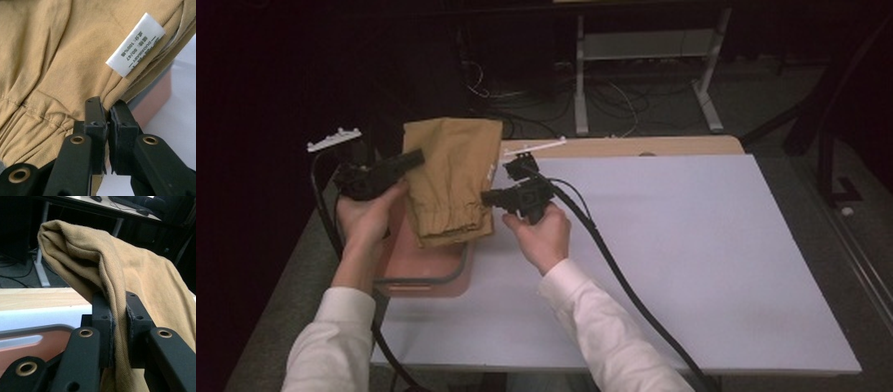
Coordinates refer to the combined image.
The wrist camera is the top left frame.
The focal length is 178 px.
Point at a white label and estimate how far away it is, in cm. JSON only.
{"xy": [135, 44], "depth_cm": 8.5}
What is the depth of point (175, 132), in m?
0.253
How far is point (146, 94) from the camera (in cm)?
22.3
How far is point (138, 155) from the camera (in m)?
0.066
